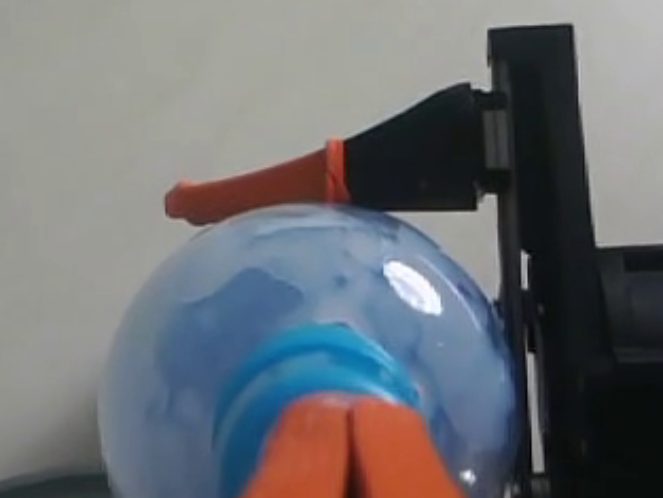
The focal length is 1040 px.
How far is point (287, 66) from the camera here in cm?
40.1

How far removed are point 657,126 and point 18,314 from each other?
0.255 m

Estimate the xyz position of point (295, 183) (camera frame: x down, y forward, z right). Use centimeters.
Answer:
(-1.4, 21.7, -0.8)

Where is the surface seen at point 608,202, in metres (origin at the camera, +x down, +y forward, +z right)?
(-0.018, 0.404, 0.108)

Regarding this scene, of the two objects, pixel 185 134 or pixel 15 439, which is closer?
pixel 15 439

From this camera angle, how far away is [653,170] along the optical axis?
411mm

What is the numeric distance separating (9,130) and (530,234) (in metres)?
0.242

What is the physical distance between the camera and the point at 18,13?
39.0 cm

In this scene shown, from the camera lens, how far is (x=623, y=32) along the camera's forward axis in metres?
0.426

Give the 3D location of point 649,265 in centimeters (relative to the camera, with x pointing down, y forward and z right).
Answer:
(0.3, 20.1, 6.1)

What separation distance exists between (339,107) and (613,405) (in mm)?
237

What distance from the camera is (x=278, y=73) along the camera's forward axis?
0.399 m

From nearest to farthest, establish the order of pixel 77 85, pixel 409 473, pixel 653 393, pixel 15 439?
pixel 409 473, pixel 653 393, pixel 15 439, pixel 77 85

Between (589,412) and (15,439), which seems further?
(15,439)

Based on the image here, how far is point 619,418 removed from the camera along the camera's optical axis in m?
0.182

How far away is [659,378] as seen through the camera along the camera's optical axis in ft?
0.592

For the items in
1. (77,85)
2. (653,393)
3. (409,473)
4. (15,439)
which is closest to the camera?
(409,473)

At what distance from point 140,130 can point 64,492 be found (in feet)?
0.429

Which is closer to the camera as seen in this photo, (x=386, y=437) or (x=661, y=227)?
(x=386, y=437)

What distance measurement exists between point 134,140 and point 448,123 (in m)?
0.203

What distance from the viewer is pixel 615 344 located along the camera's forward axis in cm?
18.5

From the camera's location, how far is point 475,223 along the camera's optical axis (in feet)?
1.288

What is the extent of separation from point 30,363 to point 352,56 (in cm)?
16.6
